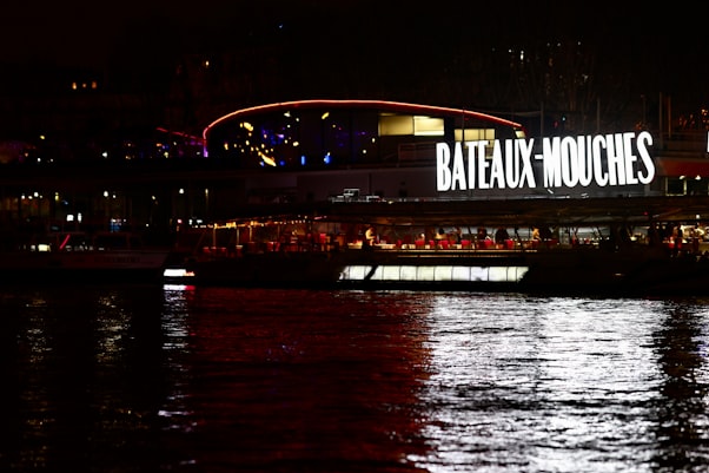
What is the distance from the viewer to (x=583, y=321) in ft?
185

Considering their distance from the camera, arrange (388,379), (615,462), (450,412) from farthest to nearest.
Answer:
(388,379), (450,412), (615,462)

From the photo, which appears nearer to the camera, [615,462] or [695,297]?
[615,462]

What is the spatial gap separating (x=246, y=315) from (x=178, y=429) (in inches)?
1226

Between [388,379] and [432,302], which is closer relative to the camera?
[388,379]

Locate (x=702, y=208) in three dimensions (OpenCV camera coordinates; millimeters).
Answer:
(15817, -1275, 72230)

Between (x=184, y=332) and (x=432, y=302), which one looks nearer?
(x=184, y=332)

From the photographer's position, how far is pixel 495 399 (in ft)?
115

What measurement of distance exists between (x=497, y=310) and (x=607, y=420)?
32.0 metres

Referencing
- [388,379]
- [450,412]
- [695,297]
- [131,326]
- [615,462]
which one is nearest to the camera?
[615,462]

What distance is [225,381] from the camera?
39.5 m

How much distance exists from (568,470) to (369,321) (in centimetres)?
3244

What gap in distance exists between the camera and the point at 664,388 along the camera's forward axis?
3644 cm

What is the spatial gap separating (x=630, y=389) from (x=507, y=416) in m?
5.17

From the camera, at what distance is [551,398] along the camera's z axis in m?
35.2

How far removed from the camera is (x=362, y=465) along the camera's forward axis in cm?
2688

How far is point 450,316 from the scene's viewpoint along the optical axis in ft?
198

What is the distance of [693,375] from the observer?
127 ft

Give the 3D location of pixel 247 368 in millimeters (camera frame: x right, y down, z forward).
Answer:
(-2797, 3464, 42379)

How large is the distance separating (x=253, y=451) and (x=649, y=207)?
48.0 meters

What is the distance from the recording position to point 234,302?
7197 centimetres

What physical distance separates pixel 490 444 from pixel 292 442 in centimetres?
361

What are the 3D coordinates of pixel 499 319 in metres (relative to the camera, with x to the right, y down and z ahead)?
(5.33, 3.02, 58.65)
